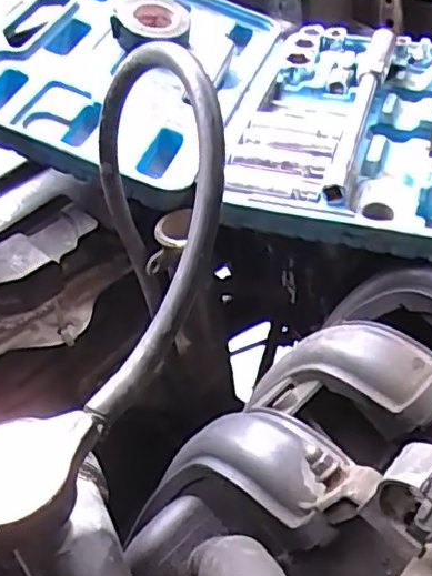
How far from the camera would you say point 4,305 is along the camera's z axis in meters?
0.428

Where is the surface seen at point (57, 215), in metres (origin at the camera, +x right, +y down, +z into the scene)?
(-0.111, -0.050, 0.465)

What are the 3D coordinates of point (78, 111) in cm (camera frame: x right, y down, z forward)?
(-9.8, -12.5, 47.4)

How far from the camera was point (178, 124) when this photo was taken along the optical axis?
47.5 cm

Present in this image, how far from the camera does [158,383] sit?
48.4 centimetres

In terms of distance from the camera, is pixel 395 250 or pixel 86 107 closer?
pixel 395 250

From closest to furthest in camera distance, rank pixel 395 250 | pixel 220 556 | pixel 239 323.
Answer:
pixel 220 556 → pixel 395 250 → pixel 239 323

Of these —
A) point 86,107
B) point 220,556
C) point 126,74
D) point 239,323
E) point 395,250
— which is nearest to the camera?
point 220,556

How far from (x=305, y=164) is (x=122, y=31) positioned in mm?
192

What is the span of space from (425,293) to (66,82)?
29.2 centimetres

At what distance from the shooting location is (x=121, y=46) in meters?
0.521

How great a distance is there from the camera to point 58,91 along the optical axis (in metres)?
0.477

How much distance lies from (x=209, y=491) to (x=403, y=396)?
0.113 metres

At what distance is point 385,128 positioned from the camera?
0.480 metres

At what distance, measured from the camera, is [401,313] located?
40.6 cm

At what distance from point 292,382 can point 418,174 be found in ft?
0.530

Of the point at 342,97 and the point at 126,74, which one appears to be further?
the point at 342,97

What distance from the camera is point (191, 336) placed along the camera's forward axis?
0.490m

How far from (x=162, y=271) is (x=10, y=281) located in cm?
9.6

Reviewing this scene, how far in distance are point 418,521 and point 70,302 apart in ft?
0.893

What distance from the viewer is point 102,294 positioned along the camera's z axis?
1.505ft

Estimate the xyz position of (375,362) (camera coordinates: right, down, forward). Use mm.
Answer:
(87, 41, 355)

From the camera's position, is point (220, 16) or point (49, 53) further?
point (220, 16)
